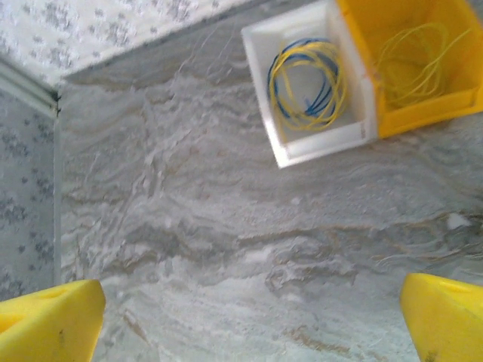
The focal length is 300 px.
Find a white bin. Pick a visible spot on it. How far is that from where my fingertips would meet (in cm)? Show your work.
Where the fingertips would meet: at (249, 292), depth ~ 9.3 cm
White bin: at (319, 19), depth ~ 37.6 cm
Ahead = object depth - fingertip depth = 37.6 - 9.3 = 28.3 cm
Right of the fingertips ~ 9.4 cm
Down from the fingertips ~ -24.3 cm
Straight-line distance = sqrt(ahead**2 + right**2 + down**2) = sqrt(28.3**2 + 9.4**2 + (-24.3)**2) = 38.5 cm
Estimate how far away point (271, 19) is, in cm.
37.6
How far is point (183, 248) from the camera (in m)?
0.40
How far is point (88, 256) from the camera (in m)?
0.43
